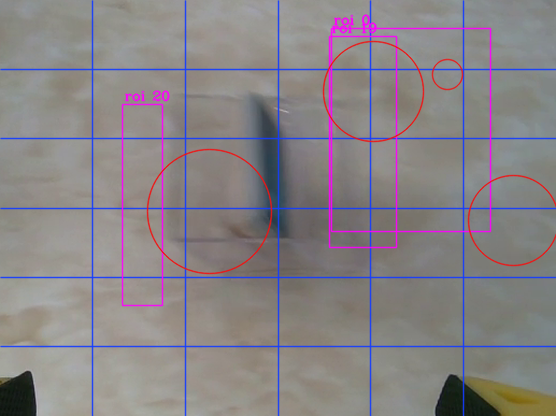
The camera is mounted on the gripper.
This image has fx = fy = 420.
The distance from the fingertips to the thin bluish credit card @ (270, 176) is 17 cm.
